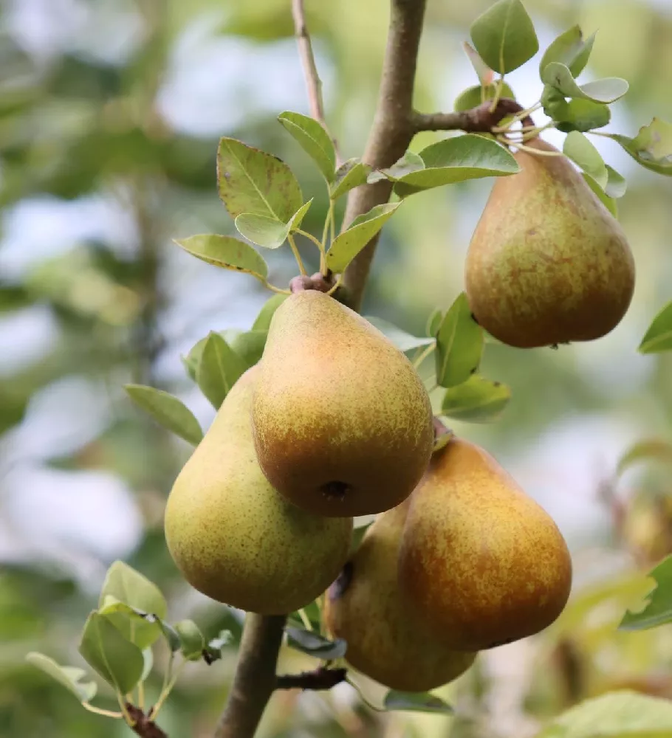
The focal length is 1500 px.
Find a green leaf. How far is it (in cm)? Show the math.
Location: (458, 163)
Opposite edges: (396, 181), (508, 151)
Apparent size = √((508 - 396)² + (181 - 151)²) = 116 px
Actual size ≈ 4.4 cm
Distance from the camera = focal length · actual size / apparent size = 1500 · 4.4 / 116 = 56.9 cm
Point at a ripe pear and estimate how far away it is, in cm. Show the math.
Location: (247, 522)
Opposite edges: (204, 435), (291, 610)
Apparent size = √((291 - 204)² + (610 - 435)²) = 195 px
Actual size ≈ 7.3 cm
Distance from the camera = focal length · actual size / apparent size = 1500 · 7.3 / 195 = 56.2 cm
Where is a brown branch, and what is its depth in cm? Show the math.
Location: (312, 679)
Opposite edges: (275, 683), (347, 674)
Apparent size = √((347 - 275)² + (683 - 674)²) = 73 px
Actual size ≈ 3.1 cm
Distance from the camera = focal length · actual size / apparent size = 1500 · 3.1 / 73 = 63.7 cm
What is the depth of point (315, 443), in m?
0.524
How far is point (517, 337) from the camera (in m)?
0.629
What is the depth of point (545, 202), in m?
0.622
